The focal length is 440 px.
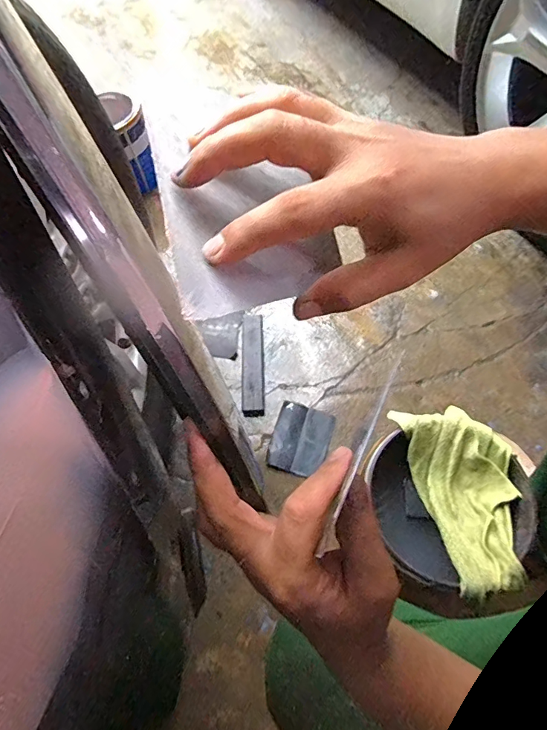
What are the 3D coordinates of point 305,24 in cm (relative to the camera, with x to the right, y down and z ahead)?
(11.4, -120.4, 156.1)

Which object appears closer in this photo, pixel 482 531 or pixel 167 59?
pixel 482 531

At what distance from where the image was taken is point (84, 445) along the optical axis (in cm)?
18.0

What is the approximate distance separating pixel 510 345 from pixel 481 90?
2.048ft

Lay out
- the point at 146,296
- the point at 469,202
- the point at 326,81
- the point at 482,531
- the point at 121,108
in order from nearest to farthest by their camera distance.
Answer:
1. the point at 146,296
2. the point at 469,202
3. the point at 482,531
4. the point at 121,108
5. the point at 326,81

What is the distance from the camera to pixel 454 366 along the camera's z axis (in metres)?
0.948

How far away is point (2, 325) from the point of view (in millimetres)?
148

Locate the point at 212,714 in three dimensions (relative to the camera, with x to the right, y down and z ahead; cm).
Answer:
(-6.9, 39.9, 50.5)

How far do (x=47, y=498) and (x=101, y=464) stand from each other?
0.036 meters

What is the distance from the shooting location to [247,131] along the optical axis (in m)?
0.199

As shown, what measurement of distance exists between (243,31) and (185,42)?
0.690ft

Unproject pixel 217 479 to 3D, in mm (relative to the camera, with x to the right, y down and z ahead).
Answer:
(-29, 59, 226)

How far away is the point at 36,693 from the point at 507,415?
945 mm

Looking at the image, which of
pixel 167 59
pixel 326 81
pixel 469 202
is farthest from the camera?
pixel 167 59

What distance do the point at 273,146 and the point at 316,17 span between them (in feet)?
5.901

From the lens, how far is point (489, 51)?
0.991 meters

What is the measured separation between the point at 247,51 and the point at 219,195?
154.4 centimetres

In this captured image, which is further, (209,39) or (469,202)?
(209,39)

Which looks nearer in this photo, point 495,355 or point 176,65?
point 495,355

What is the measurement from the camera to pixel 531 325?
0.989 m

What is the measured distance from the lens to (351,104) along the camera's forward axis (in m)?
1.336

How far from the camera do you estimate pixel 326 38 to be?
1522mm

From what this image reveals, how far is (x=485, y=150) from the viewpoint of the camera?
9.18 inches
